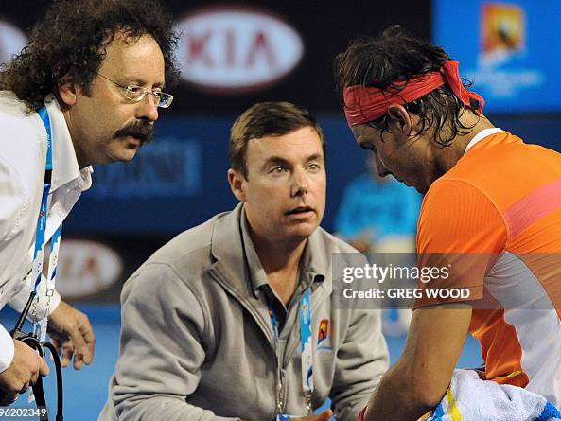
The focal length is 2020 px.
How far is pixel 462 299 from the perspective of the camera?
15.4 feet

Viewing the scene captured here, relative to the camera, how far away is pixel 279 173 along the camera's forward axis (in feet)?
22.7

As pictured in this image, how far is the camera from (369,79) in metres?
5.27

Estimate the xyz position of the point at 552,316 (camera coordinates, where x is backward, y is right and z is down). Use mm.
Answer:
(-4782, 646, 251)

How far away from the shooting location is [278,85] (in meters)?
15.5

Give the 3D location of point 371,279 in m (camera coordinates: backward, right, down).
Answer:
(-7.11, 0.32, 0.24)

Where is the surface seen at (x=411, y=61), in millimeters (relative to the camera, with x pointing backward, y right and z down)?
(-5261, 341, -390)

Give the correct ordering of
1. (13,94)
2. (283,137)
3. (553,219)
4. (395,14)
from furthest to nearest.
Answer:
1. (395,14)
2. (283,137)
3. (13,94)
4. (553,219)

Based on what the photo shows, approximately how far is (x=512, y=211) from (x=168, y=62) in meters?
2.27

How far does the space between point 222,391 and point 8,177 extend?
1.73 m

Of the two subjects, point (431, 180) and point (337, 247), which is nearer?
point (431, 180)

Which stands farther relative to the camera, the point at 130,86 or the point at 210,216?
the point at 210,216

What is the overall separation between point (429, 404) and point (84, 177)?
1.79 metres

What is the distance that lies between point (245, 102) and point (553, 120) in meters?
2.35

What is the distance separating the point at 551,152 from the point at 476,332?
49 cm

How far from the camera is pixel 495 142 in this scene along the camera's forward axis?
5.02m

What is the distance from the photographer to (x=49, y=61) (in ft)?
19.6

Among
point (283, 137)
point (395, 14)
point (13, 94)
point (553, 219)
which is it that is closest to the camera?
point (553, 219)

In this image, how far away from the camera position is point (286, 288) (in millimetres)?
6785

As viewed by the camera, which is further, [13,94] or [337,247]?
[337,247]

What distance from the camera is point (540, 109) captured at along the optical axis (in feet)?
50.3

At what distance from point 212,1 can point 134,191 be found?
1.57m

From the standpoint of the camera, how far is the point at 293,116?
699 cm
